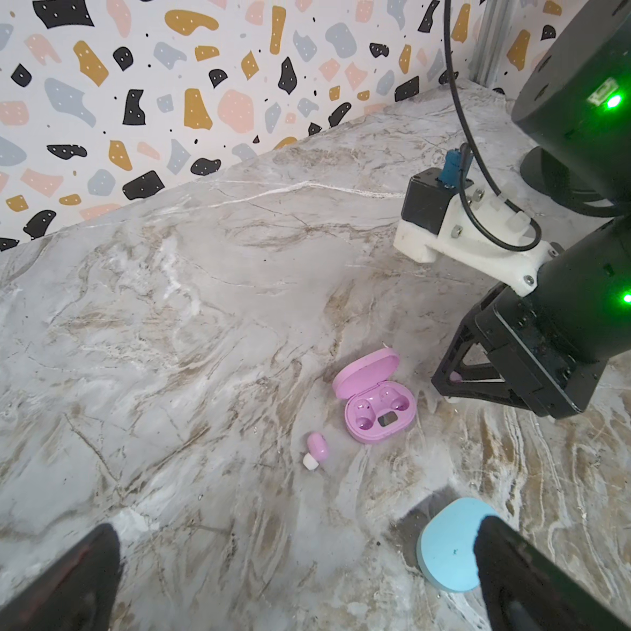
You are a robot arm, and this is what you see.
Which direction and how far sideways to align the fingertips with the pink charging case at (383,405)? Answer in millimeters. Right: 73 millimeters
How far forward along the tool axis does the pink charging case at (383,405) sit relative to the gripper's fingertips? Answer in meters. Approx. 0.174 meters
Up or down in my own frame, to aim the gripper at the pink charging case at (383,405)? Down
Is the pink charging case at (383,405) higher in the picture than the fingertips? Yes
